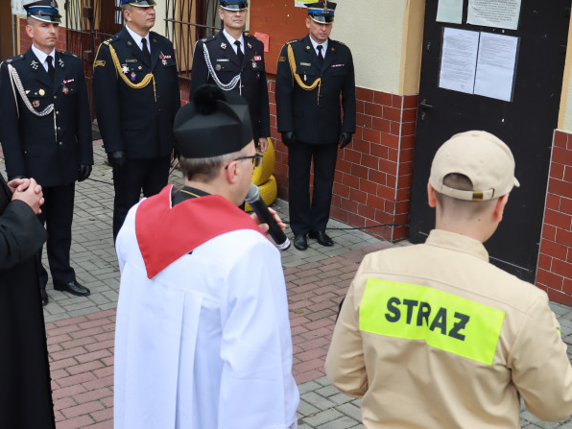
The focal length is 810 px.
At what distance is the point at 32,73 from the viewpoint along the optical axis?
5.65 meters

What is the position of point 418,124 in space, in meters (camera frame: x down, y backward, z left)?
(-0.77, -6.93, -1.14)

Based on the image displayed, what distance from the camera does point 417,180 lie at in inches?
279

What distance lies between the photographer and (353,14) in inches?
283

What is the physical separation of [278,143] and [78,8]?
195 inches

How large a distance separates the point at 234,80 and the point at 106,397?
10.9 ft

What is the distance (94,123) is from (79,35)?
1272 mm

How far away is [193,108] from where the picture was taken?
2334 millimetres

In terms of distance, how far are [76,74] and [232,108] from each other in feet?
12.8

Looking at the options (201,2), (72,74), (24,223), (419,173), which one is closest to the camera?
(24,223)

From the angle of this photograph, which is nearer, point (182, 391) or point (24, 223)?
point (182, 391)

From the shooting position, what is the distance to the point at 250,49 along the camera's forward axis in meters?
7.14

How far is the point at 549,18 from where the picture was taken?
18.9ft

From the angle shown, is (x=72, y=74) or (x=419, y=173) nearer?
(x=72, y=74)

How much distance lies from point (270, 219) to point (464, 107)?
14.0 feet

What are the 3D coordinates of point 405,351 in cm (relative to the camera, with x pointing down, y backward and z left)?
(36, -215, -32)

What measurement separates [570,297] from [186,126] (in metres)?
4.30

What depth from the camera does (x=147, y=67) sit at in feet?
20.9

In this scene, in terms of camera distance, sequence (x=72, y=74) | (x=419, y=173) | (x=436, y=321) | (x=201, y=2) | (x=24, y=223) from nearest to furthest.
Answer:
(x=436, y=321) < (x=24, y=223) < (x=72, y=74) < (x=419, y=173) < (x=201, y=2)

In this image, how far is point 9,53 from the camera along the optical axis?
49.4 ft

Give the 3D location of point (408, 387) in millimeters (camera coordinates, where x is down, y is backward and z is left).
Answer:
(465, -2186, -330)

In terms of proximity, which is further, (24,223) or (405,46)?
(405,46)

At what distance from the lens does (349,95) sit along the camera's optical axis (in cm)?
691
